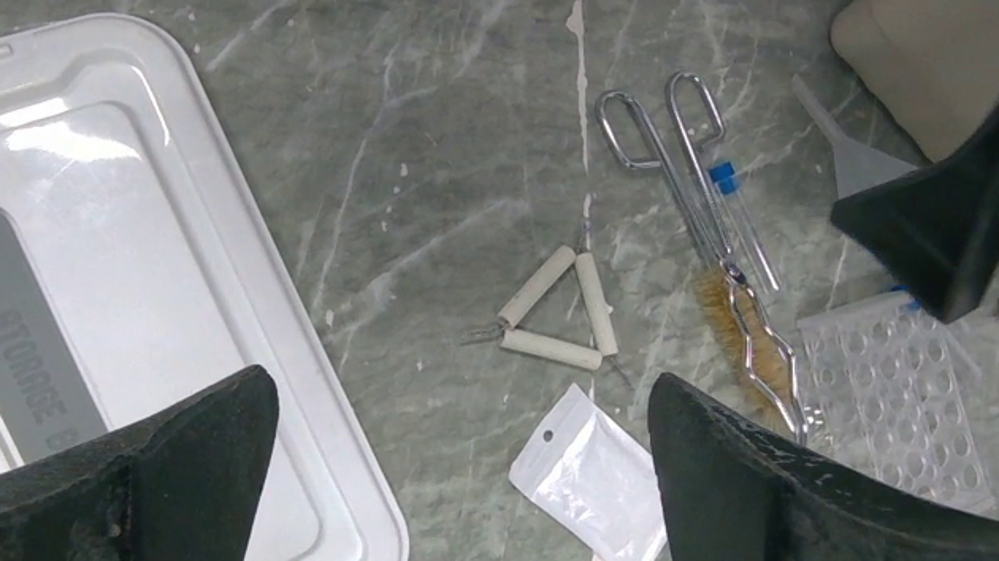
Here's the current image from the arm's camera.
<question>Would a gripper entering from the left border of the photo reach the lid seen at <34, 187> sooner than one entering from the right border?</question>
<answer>yes</answer>
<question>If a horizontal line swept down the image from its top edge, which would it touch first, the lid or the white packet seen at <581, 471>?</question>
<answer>the lid</answer>
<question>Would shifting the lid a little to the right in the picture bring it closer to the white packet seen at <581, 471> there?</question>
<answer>yes</answer>
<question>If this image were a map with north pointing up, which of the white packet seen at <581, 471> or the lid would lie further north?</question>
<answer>the lid</answer>
